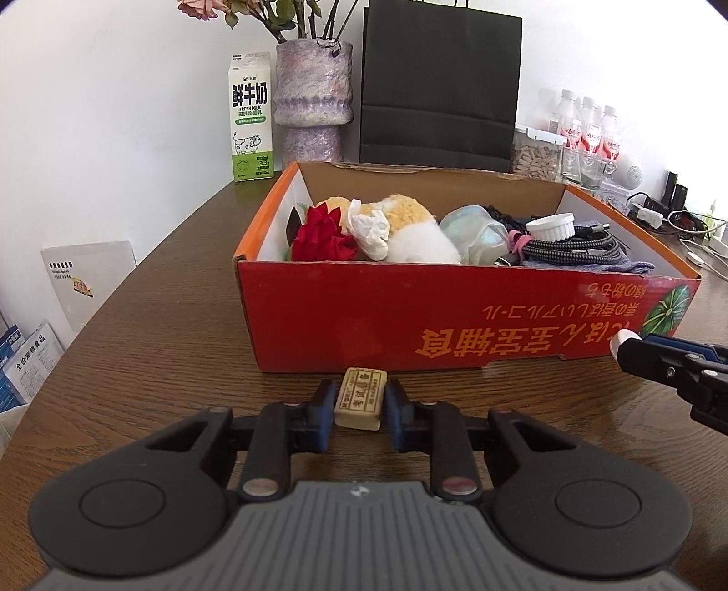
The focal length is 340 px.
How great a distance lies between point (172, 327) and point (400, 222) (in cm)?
18.1

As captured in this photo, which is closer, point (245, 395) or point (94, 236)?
point (245, 395)

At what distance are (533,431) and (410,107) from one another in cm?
51.7

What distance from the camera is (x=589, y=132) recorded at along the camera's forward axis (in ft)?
1.680

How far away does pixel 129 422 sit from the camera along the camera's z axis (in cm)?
14.6

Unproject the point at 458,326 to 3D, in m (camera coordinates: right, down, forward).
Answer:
(0.049, 0.011, 0.166)

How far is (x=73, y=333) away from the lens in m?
0.886

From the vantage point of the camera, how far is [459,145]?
0.496 metres

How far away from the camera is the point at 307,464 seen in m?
0.141

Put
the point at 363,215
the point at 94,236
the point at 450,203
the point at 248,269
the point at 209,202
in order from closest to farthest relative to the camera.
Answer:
the point at 248,269 → the point at 363,215 → the point at 450,203 → the point at 209,202 → the point at 94,236

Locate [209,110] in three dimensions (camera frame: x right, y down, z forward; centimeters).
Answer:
(-30.1, -38.5, 54.7)

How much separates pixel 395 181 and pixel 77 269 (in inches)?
37.95

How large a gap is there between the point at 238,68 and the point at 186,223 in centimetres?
29.3

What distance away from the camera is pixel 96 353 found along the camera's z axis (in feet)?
0.609

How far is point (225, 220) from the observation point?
0.384m

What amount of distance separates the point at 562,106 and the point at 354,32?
421 millimetres

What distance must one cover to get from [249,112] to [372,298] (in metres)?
0.491

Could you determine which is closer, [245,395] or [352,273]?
[352,273]

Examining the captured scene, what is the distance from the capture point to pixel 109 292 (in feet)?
2.581

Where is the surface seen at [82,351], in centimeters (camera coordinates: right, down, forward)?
(-20.5, 3.5, 18.6)

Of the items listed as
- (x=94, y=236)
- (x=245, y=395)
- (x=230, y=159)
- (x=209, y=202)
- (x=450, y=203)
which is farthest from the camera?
(x=94, y=236)

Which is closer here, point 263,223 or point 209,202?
point 263,223

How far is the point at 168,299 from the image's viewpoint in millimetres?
243
